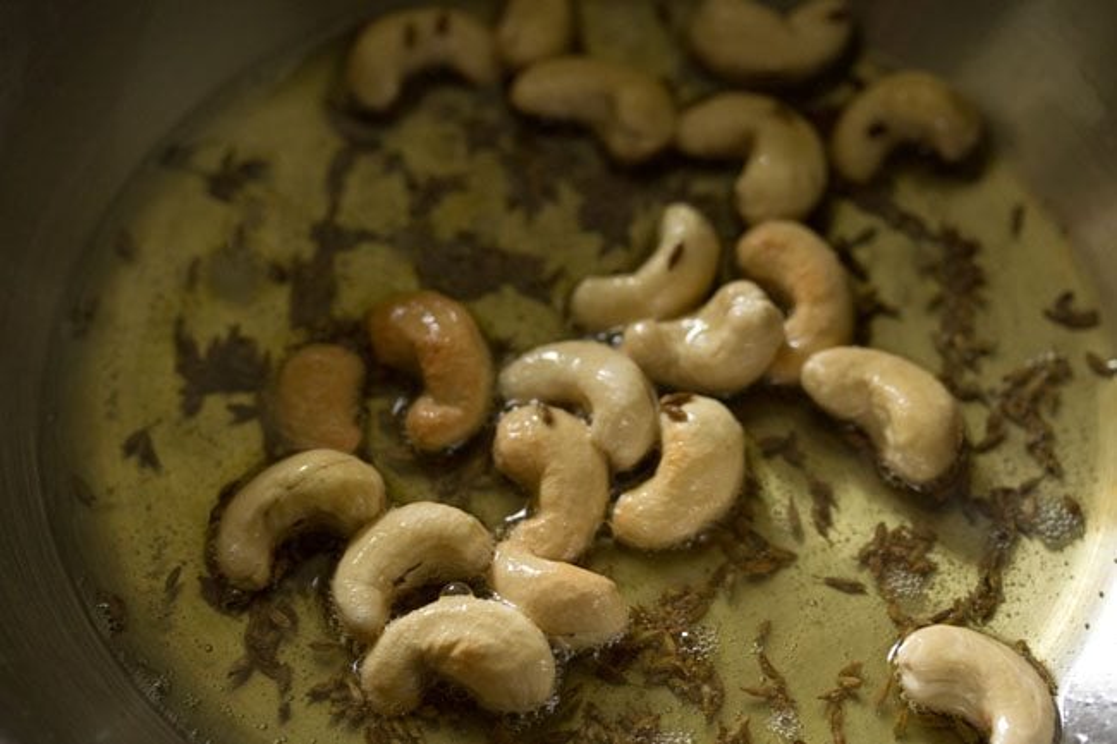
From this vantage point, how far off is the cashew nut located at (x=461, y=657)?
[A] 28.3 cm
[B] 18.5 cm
[A]
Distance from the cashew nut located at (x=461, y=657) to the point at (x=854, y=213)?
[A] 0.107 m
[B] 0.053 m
[A]
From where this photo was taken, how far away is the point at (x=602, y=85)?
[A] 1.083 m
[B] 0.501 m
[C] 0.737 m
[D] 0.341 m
[D]
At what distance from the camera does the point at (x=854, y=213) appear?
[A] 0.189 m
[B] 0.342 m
[B]
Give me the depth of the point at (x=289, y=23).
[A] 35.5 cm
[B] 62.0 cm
[A]
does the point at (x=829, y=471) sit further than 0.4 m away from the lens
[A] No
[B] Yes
[A]
